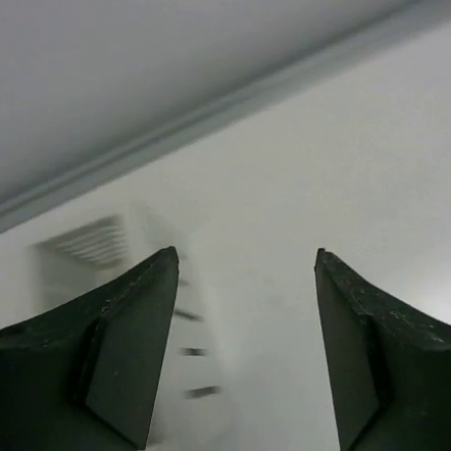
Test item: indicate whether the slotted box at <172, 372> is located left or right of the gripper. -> left
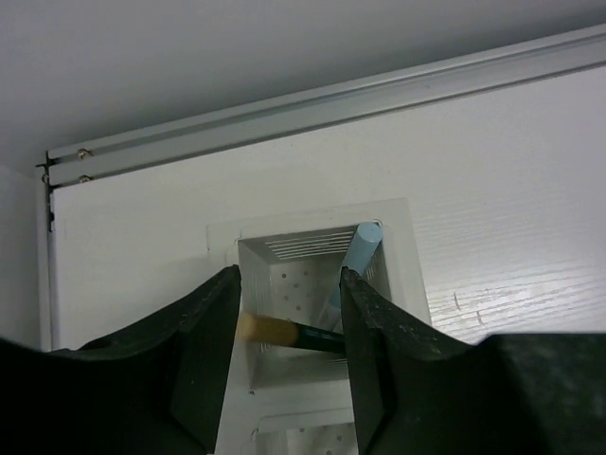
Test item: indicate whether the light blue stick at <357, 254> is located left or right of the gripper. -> right
